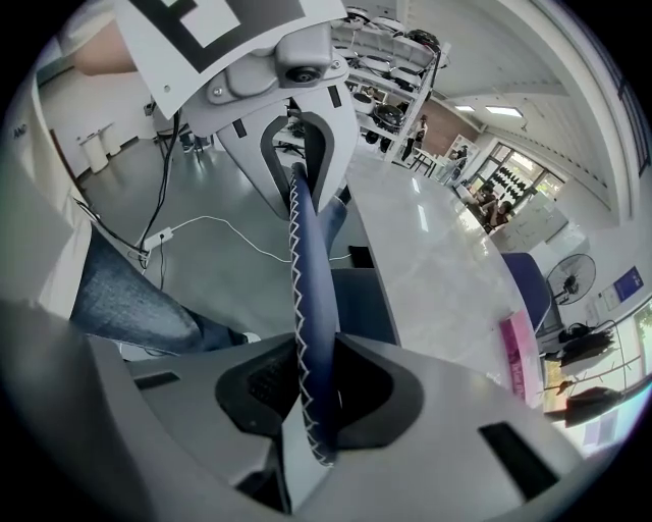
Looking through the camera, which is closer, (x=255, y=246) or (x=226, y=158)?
(x=255, y=246)

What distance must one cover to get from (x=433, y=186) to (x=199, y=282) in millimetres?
1456

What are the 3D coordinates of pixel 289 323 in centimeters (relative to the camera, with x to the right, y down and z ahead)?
(-22.4, 41.8, 90.9)

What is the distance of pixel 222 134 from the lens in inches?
3.25

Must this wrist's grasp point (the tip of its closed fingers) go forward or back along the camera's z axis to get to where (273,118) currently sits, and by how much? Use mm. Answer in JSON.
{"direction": "back", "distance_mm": 22}

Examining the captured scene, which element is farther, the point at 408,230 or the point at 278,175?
the point at 408,230

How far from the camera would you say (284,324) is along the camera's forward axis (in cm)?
89.9

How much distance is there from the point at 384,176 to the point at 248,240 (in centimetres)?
105.4

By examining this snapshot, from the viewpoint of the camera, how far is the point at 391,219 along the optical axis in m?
0.31

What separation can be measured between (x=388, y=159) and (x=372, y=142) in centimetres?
71.3

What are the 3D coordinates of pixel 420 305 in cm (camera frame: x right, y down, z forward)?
(14.7, 7.5, 21.1)

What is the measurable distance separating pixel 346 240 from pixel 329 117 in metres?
1.28

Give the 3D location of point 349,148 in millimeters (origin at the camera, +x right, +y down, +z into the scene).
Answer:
(20, -87, 108)

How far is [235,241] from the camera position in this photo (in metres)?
1.10

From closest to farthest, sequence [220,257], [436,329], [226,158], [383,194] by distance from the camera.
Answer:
[436,329] → [383,194] → [220,257] → [226,158]

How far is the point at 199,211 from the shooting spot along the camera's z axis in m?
1.14

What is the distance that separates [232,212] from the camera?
4.044ft

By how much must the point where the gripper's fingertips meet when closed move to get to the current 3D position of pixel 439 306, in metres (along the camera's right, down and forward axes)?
(0.200, 0.030, 0.112)

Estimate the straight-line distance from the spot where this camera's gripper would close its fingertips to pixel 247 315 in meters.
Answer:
0.95

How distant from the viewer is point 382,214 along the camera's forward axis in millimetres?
314

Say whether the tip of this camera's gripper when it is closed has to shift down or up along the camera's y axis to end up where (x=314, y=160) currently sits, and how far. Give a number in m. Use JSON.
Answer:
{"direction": "up", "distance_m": 0.140}

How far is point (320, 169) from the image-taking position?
121 mm

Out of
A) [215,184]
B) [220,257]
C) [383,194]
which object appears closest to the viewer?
[383,194]

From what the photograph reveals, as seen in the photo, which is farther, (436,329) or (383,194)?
(383,194)

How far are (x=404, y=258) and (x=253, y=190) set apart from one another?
1.65 metres

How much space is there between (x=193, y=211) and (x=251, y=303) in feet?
3.41

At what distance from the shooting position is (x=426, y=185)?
1.796ft
